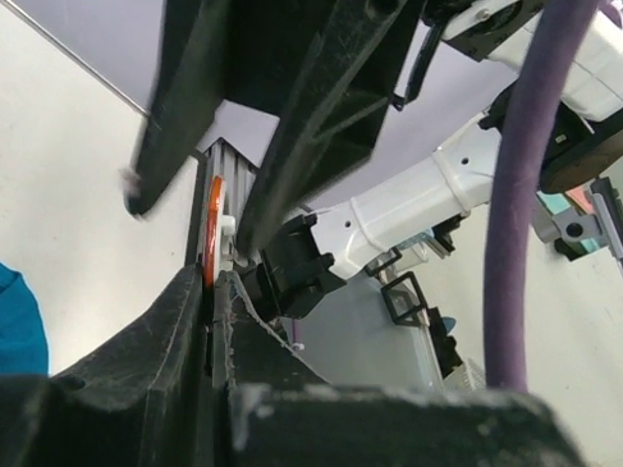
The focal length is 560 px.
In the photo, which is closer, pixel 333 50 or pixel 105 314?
pixel 333 50

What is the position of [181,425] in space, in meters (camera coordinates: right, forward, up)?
(-0.020, 0.083, -0.029)

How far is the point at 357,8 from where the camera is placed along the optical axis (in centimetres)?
15.3

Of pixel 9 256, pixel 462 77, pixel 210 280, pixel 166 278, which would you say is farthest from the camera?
pixel 462 77

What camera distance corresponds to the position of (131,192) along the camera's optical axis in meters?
0.158

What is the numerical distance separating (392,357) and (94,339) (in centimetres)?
58.7

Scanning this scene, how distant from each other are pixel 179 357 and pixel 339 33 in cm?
10.5

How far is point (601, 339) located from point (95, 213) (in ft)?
7.879

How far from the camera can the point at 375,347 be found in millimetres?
913

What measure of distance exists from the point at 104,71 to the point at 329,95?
26.45 inches

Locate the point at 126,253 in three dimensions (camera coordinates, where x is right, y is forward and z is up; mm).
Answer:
(-190, 547, -21)

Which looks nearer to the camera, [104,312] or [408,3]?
[408,3]

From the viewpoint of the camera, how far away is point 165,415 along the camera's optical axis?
0.221 ft

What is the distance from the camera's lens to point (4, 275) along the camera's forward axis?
16.09 inches

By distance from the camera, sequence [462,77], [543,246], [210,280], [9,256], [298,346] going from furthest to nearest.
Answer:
[543,246] → [462,77] → [298,346] → [9,256] → [210,280]

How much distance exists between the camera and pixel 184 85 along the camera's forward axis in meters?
0.162

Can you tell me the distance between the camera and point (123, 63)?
0.722 metres

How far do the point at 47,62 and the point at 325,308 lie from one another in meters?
0.509

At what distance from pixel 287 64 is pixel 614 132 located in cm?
35.1

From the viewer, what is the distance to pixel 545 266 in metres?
2.694

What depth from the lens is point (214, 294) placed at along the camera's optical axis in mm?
124

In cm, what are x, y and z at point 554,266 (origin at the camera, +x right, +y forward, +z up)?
(107.8, 267.4, -14.7)

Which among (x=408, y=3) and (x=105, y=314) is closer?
(x=408, y=3)
